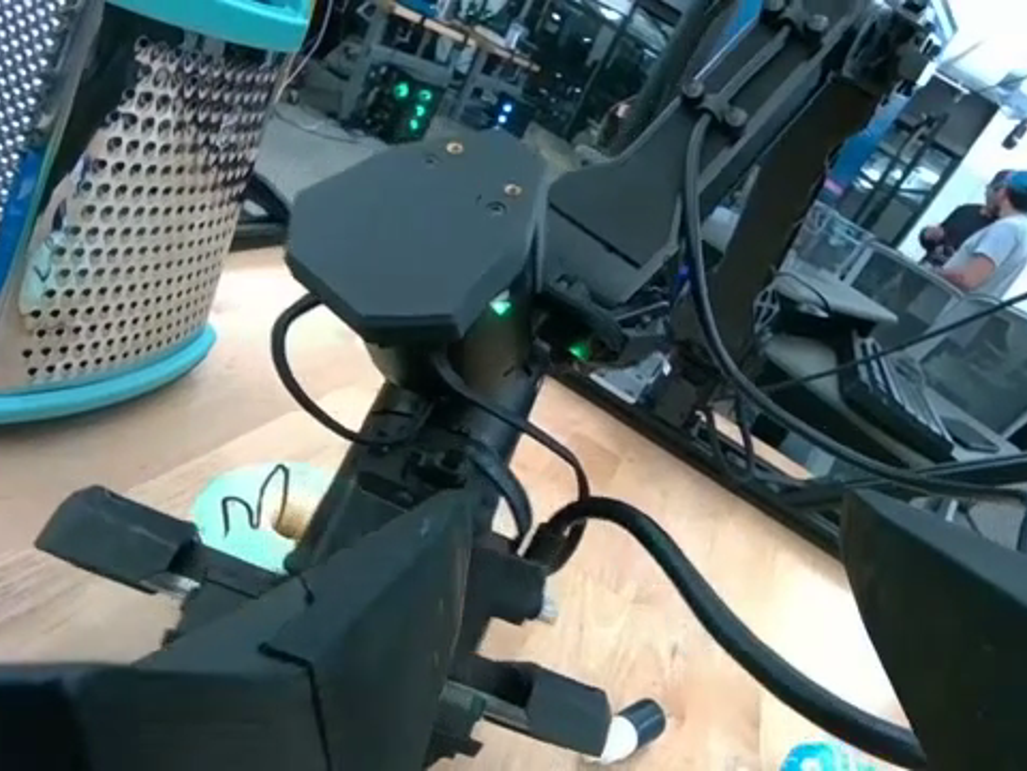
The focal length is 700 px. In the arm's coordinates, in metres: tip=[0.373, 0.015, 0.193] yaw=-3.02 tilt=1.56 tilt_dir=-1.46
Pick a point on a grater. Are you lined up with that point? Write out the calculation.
Grater: pixel (86, 103)
Where the gripper would land, going straight down: below the picture
Error right in the picture ≈ -0.197 m
Error up in the picture ≈ 0.166 m
Picture right, in the arm's axes = (cos(yaw), sin(yaw)) = (cos(-3.02), sin(-3.02)) = (-0.993, -0.121)
Picture up, in the arm's axes = (-sin(yaw), cos(yaw)) = (0.121, -0.993)
Move = error right × picture right + error up × picture up = -0.197 × (-0.993, -0.121) + 0.166 × (0.121, -0.993) = (0.216, -0.141) m
Target = tip + move = (0.373, 0.015) + (0.216, -0.141) = (0.589, -0.126) m
Length of the move = √(0.216² + (-0.141)²) = 0.258 m
Lined up (within 0.02 m)? 0.258 ≥ 0.02, so no
